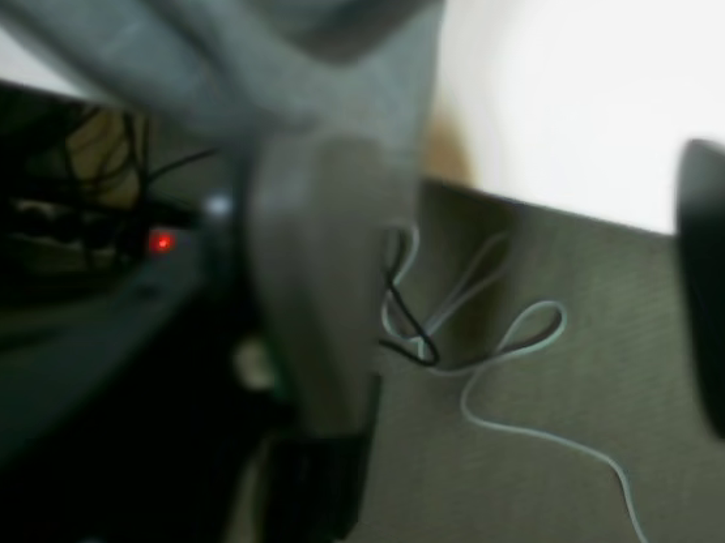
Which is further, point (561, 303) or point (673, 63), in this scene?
point (561, 303)

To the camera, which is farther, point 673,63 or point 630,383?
point 630,383

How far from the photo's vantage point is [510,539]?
35.33 inches

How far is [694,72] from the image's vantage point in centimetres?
16.6

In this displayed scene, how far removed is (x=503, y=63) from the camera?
7.07 inches

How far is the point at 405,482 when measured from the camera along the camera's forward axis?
93.0cm

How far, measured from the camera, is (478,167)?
184 millimetres

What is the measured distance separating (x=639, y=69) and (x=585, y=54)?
14mm

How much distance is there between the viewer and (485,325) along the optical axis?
88.6 cm

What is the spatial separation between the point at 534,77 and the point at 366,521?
0.854 m

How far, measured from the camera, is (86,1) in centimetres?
17.0

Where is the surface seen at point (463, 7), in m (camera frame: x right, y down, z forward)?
(0.026, -0.068, 0.182)

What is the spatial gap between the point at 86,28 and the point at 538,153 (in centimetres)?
10.6

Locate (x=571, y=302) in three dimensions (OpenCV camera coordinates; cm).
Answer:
(25.7, 3.9, 85.5)

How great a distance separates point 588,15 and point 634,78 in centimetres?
2.0

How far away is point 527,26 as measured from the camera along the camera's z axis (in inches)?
6.97
